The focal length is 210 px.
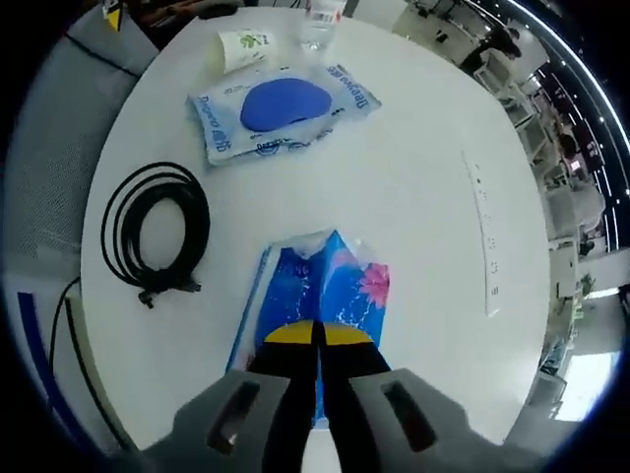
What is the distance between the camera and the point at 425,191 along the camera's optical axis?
239mm

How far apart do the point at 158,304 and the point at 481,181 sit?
0.501m

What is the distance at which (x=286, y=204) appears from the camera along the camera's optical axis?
0.191m

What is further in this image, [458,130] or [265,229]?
[458,130]

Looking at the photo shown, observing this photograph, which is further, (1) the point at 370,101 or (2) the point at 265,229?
(1) the point at 370,101

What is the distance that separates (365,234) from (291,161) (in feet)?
0.345

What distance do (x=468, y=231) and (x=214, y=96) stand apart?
1.253 feet

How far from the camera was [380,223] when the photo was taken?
212 millimetres

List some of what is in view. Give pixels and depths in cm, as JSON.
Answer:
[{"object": "flat blue-and-white packet", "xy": [281, 108], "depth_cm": 19.8}]

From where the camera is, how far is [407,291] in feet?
0.670

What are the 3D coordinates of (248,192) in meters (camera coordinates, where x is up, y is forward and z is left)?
(0.037, 0.184, 0.065)

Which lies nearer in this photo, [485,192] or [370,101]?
[370,101]

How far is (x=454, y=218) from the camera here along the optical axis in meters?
0.246

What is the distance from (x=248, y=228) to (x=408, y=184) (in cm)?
18.9

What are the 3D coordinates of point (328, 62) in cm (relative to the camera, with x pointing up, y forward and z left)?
(27.6, 25.4, -1.6)

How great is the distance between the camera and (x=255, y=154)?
186 mm

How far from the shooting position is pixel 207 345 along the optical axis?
5.74 inches

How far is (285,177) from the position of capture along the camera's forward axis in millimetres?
196
